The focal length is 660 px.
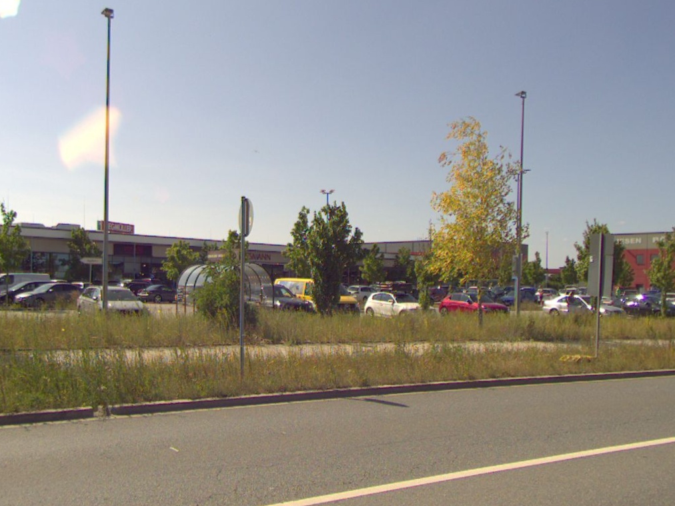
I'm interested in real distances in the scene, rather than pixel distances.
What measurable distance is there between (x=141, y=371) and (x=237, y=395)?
167 cm

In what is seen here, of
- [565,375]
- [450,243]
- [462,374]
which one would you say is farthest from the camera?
[450,243]

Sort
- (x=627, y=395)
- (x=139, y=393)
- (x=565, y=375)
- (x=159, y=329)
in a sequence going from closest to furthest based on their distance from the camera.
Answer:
(x=139, y=393), (x=627, y=395), (x=565, y=375), (x=159, y=329)

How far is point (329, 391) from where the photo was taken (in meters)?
9.40

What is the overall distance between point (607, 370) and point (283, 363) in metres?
6.73

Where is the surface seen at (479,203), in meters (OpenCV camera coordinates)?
(4.35, -1.50, 21.86)

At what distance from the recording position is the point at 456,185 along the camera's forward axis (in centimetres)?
2252

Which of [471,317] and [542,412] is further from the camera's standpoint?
[471,317]

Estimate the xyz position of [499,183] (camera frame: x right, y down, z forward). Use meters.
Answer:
(5.21, -2.19, 22.99)

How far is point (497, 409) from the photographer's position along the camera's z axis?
8.56 meters

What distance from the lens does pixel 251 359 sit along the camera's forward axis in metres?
10.8

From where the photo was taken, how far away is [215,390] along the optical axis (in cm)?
841

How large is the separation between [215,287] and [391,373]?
729cm

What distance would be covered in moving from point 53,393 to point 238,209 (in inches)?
161

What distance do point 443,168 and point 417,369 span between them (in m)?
13.4

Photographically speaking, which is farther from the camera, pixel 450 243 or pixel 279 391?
pixel 450 243

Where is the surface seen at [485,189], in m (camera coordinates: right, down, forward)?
(4.62, -1.94, 22.34)

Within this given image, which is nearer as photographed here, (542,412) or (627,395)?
(542,412)

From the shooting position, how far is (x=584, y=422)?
7985 mm

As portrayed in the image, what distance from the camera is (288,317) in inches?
675

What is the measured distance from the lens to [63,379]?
8322 millimetres

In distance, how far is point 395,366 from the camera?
1190 cm

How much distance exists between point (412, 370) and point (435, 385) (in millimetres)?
411
